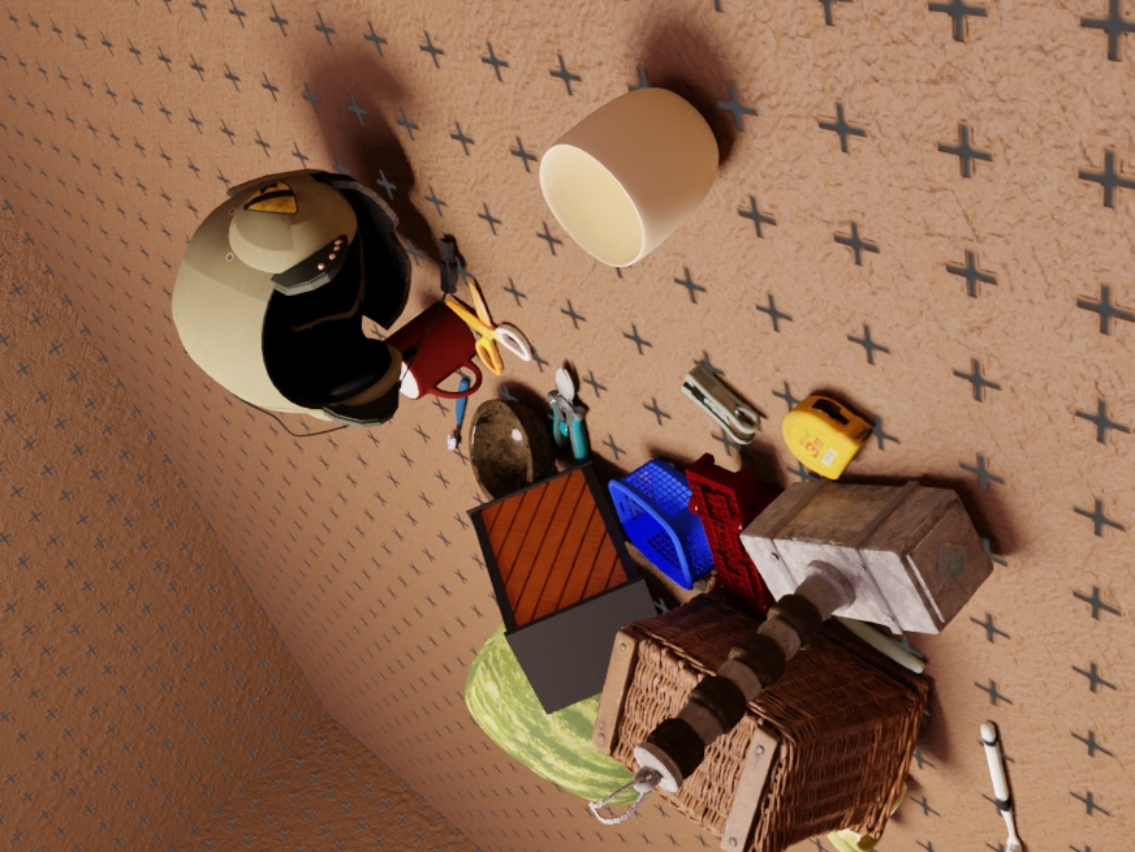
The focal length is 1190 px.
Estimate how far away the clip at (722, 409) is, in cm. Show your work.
Edges: (689, 370), (755, 437)
Real span across the line of sight: about 7.7 cm
Span in pixels = sqrt((755 - 689)^2 + (437 - 370)^2) = 94 px
Distance = focal length * real span / span in pixels = 1190 * 7.7 / 94 = 97.5 cm
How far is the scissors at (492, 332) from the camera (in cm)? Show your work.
Edges: (466, 280), (533, 358)
Real span across the line of sight: about 10.6 cm
Span in pixels = sqrt((533 - 466)^2 + (358 - 280)^2) = 103 px
Distance = focal length * real span / span in pixels = 1190 * 10.6 / 103 = 122.5 cm
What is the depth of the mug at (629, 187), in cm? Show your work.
Edges: (564, 231), (700, 111)
Real span across the line of sight: about 12.4 cm
Span in pixels = sqrt((700 - 564)^2 + (231 - 111)^2) = 181 px
Distance = focal length * real span / span in pixels = 1190 * 12.4 / 181 = 81.5 cm
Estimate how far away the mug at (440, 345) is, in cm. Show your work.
Edges: (436, 302), (436, 396)
Real span across the line of sight: about 10.2 cm
Span in pixels = 396 - 302 = 94 px
Distance = focal length * real span / span in pixels = 1190 * 10.2 / 94 = 129.1 cm
